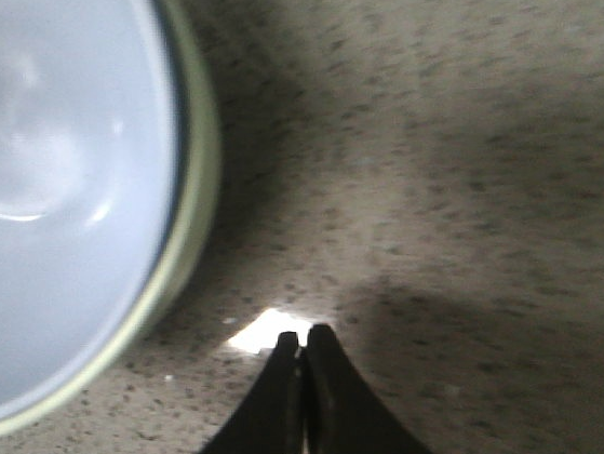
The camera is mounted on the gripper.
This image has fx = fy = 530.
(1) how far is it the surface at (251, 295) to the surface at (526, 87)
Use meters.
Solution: 0.101 m
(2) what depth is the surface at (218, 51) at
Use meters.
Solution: 0.173 m
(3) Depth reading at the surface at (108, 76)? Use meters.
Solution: 0.154 m
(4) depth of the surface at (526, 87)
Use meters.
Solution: 0.152 m
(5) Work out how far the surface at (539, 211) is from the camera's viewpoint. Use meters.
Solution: 0.150 m
